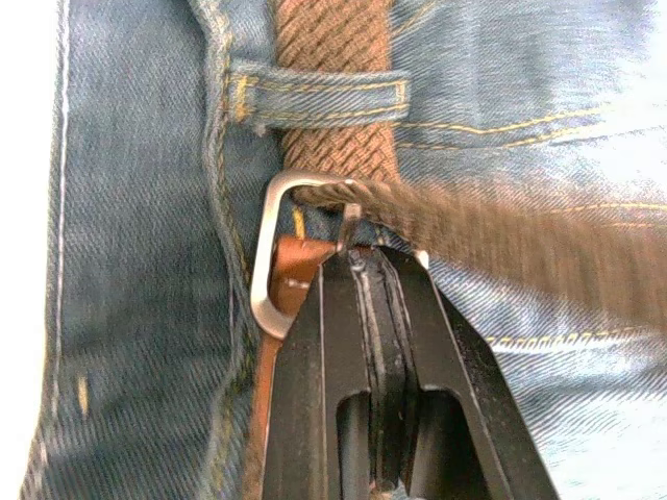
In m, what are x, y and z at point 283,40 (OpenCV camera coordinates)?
(-0.013, -0.054, 0.106)

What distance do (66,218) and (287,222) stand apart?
0.05 metres

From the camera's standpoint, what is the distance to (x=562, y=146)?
0.12 metres

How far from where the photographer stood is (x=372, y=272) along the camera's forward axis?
0.08 m

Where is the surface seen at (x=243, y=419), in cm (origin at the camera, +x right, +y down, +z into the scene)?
(-2.0, 3.7, 8.8)

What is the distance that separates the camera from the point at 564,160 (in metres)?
0.12

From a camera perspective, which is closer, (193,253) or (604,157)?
(193,253)

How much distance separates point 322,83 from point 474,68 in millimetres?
50

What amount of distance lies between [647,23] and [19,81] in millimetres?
194

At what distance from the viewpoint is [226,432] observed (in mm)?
87

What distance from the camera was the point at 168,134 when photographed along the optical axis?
101mm

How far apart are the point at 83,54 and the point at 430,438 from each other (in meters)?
0.12

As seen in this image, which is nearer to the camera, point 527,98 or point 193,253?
point 193,253

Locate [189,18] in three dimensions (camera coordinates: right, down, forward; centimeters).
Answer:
(-3.8, -6.0, 10.6)

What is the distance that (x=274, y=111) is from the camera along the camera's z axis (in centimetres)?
10.3

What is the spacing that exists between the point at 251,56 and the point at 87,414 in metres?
0.09

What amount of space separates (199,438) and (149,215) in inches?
2.05

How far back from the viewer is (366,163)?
0.342 ft

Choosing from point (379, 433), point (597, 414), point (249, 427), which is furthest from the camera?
point (597, 414)

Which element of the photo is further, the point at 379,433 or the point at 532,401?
the point at 532,401

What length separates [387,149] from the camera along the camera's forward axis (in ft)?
0.35

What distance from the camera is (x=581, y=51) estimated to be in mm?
132

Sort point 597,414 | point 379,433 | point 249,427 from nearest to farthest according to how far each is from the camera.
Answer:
1. point 379,433
2. point 249,427
3. point 597,414
